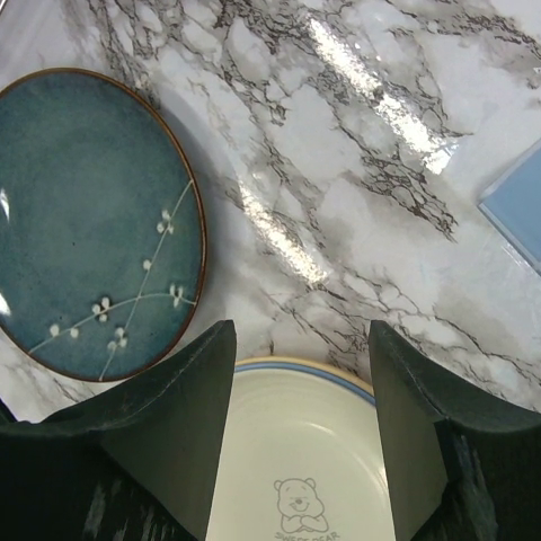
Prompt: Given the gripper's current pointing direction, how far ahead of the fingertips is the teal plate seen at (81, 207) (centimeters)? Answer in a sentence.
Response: The remaining forward travel before the fingers are even with the teal plate seen at (81, 207) is 16 centimeters.

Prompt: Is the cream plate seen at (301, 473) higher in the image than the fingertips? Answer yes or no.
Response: No.

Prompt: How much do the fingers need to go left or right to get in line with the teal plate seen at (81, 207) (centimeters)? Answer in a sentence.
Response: Seen from the wrist camera, the teal plate seen at (81, 207) is offset from the fingertips by 16 centimeters left.

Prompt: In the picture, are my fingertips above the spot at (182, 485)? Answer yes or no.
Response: Yes.

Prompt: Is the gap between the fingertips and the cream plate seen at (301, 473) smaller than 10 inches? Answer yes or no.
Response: Yes

